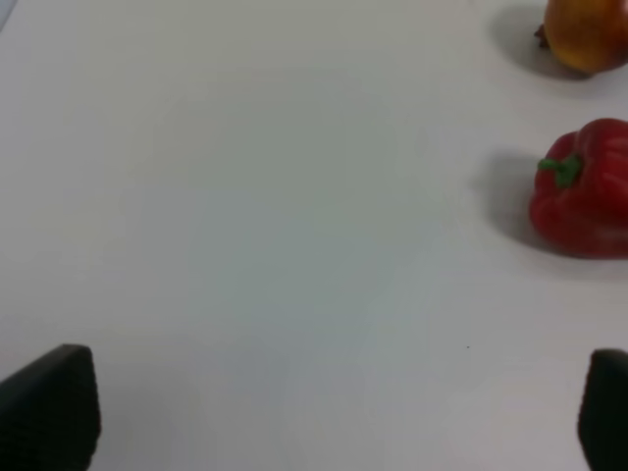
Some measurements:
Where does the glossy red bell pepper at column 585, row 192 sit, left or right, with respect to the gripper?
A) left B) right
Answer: B)
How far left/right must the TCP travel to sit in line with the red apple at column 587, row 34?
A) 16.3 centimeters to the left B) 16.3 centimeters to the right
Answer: B)
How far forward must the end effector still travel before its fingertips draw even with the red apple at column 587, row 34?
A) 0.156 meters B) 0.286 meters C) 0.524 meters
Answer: B)
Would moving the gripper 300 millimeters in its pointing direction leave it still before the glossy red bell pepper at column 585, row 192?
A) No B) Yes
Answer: A)
